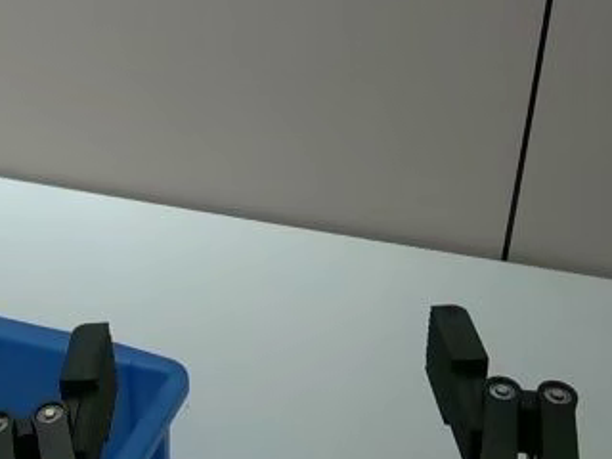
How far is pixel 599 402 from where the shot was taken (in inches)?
18.29

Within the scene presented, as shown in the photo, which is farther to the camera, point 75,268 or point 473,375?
point 75,268

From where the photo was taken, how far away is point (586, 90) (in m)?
0.527

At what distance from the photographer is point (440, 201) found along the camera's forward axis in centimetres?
59.1

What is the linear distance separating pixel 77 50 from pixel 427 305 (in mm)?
339

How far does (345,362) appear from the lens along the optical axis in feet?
1.569

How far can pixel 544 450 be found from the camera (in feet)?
0.459

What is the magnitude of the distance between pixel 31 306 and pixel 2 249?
0.081 meters

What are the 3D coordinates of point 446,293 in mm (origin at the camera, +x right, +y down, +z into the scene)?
(98, 44, 547)

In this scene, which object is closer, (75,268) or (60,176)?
(75,268)

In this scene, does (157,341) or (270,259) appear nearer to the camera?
(157,341)

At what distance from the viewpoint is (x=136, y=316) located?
0.503 metres

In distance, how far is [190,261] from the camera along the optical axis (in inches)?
22.18

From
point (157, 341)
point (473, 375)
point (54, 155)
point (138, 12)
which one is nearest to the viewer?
point (473, 375)

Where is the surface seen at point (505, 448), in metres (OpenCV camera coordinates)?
(0.035, 0.038, 0.139)

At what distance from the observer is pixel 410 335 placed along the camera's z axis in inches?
19.89

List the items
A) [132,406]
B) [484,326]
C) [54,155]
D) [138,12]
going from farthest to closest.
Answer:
[54,155]
[138,12]
[484,326]
[132,406]

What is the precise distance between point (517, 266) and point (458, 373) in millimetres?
443

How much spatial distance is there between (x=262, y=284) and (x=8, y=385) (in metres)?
0.211

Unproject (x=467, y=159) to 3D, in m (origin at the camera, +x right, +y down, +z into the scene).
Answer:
(0.119, -0.053, 0.570)

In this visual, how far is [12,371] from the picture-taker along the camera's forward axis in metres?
0.368

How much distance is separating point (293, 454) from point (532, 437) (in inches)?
10.94

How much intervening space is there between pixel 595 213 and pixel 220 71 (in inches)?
11.76
